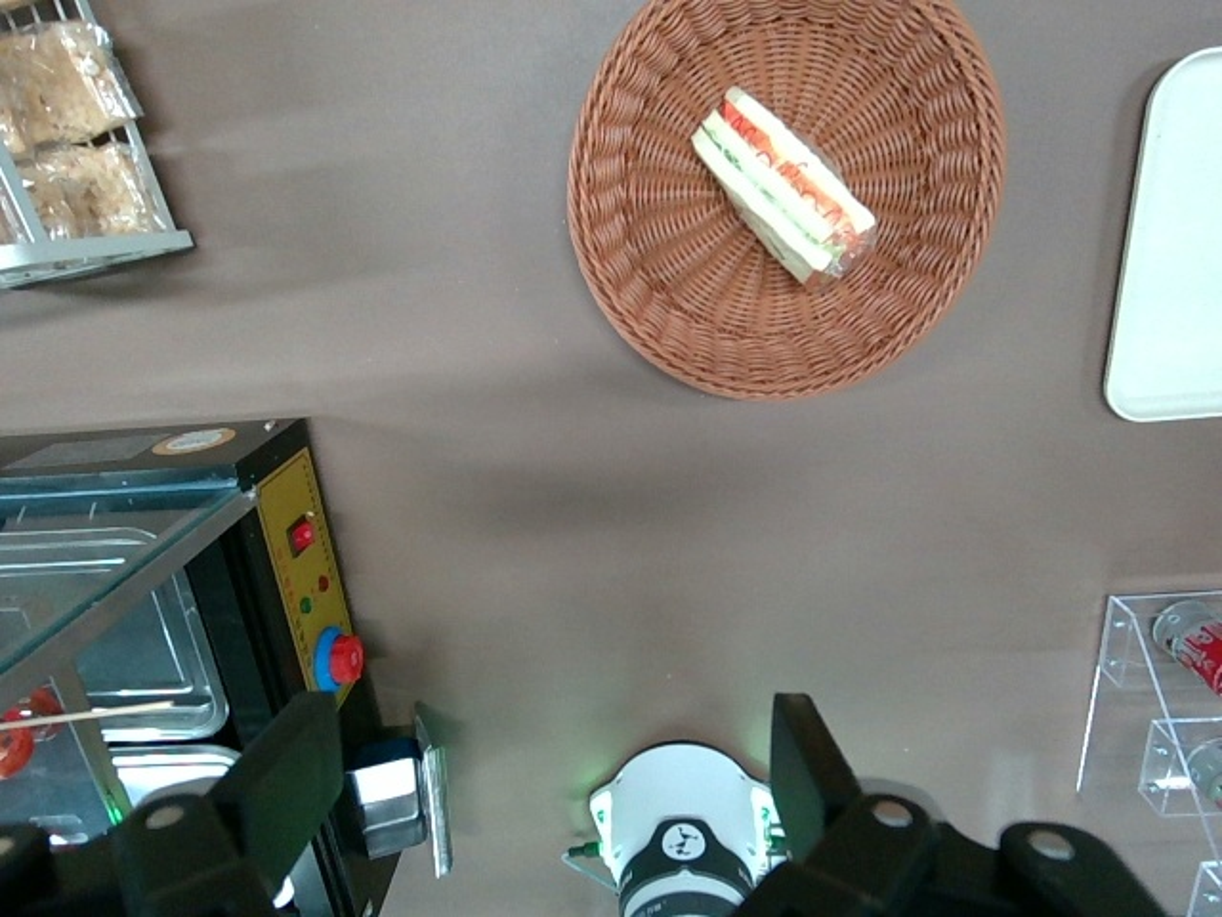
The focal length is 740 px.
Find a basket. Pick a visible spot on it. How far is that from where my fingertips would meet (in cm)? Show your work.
Where the fingertips would meet: at (561, 705), depth ≈ 16.3 cm
Basket: at (884, 81), depth ≈ 51.4 cm
Ahead = object depth − fingertip depth = 51.4 − 16.3 = 35.1 cm
Right of the fingertips ≈ 20.0 cm
Down from the fingertips ≈ -32.3 cm
Total distance = √(ahead² + right² + down²) = √(35.1² + 20.0² + (-32.3)²) = 51.7 cm
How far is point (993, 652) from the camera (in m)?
0.69
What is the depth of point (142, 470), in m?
0.53
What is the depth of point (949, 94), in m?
0.49
